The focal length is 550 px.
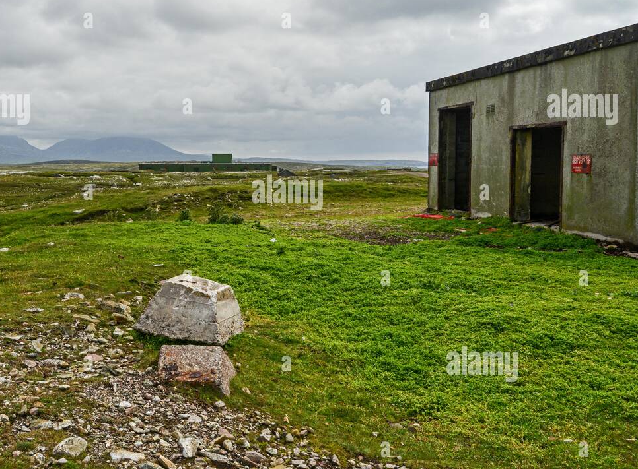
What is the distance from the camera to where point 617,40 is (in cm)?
1782

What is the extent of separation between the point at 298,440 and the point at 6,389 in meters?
3.92

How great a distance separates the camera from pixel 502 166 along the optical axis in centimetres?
2445

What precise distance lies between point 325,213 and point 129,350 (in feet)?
78.1

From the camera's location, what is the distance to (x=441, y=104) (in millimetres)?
29117

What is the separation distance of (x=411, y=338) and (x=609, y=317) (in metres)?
3.97

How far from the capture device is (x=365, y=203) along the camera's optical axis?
40729mm

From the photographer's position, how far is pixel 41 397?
6.93m

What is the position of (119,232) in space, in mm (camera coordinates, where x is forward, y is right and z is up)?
(20439, -7585, 74)

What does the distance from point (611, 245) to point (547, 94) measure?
6.53 meters

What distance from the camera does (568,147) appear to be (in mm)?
20327

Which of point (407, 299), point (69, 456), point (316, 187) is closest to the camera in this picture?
point (69, 456)

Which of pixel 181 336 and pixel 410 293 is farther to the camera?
pixel 410 293

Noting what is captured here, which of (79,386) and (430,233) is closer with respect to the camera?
(79,386)

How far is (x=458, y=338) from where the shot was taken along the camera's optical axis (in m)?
10.7

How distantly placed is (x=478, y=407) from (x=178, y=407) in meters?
4.45

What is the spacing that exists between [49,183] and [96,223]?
4495cm

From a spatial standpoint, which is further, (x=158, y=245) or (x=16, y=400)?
(x=158, y=245)

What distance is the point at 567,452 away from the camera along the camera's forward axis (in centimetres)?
740

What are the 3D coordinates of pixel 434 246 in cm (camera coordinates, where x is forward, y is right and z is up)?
(1902, 394, -40)

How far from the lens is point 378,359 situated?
393 inches

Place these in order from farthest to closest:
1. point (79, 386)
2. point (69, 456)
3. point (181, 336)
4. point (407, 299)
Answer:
point (407, 299) → point (181, 336) → point (79, 386) → point (69, 456)

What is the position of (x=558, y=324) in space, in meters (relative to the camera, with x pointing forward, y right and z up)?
(11.03, 4.65, -1.75)
